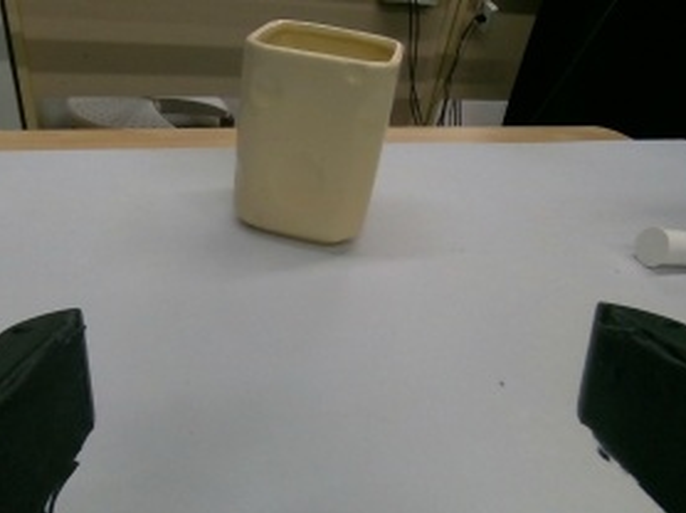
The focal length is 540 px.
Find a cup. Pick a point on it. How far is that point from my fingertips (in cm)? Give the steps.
Where the fingertips would meet: pixel (325, 331), depth ≈ 11.4 cm
Cup: pixel (319, 70), depth ≈ 26.5 cm
Forward = object depth - fingertip depth = 26.5 - 11.4 = 15.1 cm
Right of the fingertips ≈ 1.0 cm
Down from the fingertips ≈ -11.9 cm
Straight-line distance = √(forward² + right² + down²) = √(15.1² + 1.0² + (-11.9)²) = 19.3 cm
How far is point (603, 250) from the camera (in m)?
0.37
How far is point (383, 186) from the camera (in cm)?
41.3
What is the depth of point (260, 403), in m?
0.23
